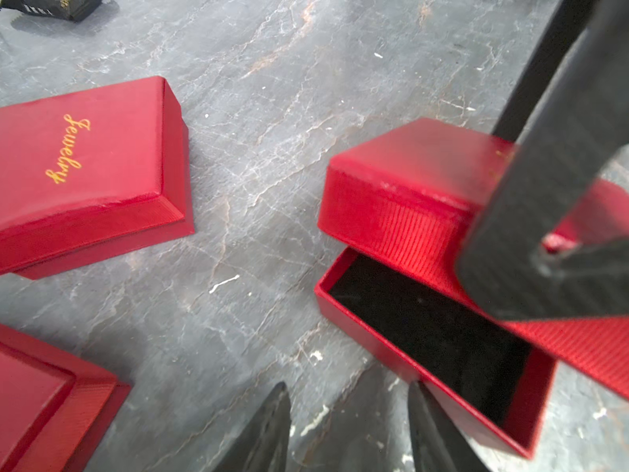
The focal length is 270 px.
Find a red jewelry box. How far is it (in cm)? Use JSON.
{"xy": [80, 171], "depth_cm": 11.9}
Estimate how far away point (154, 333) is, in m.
0.124
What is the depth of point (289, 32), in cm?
23.8
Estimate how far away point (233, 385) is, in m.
0.114
